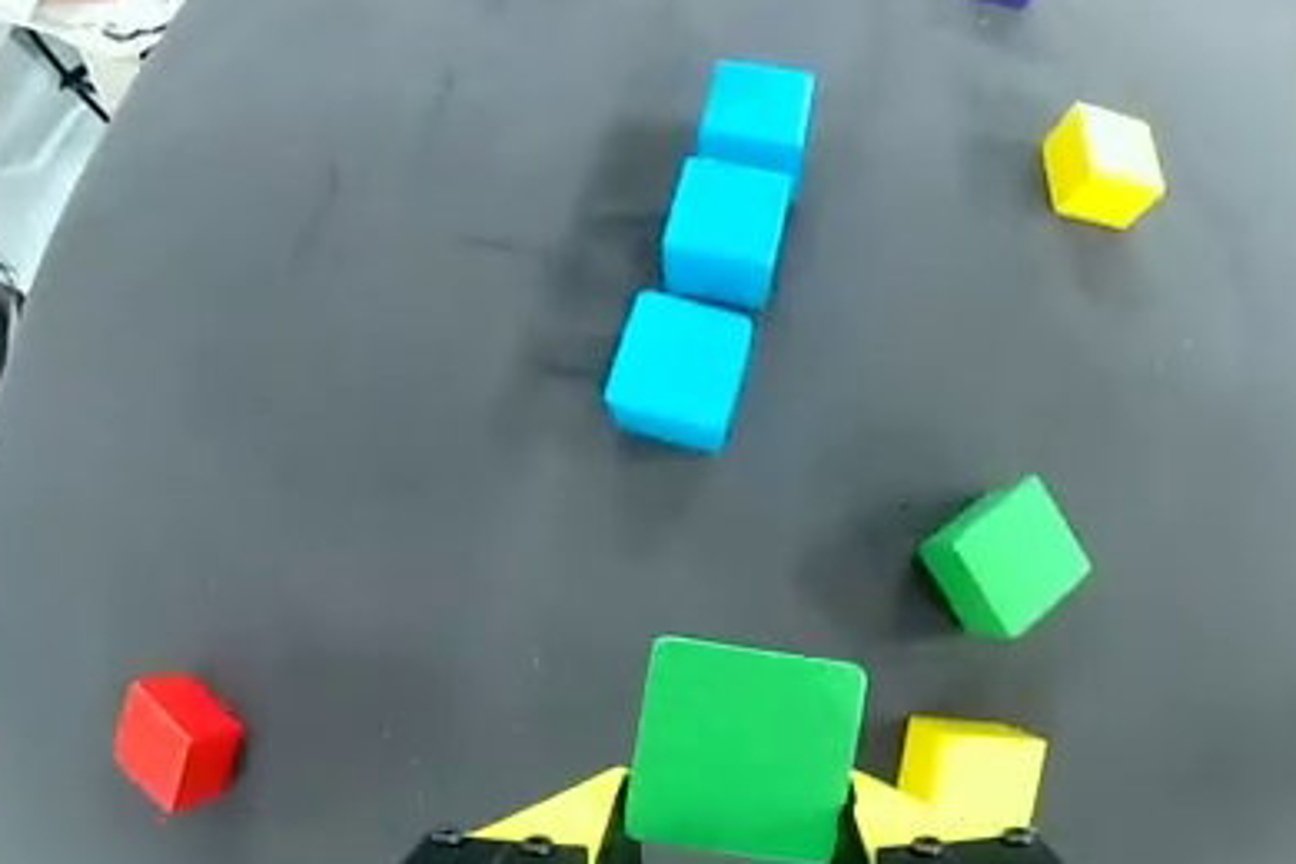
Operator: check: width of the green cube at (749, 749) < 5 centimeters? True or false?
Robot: True
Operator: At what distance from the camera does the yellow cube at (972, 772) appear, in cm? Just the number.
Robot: 16
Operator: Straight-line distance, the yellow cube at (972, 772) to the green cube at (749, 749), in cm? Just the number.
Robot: 9
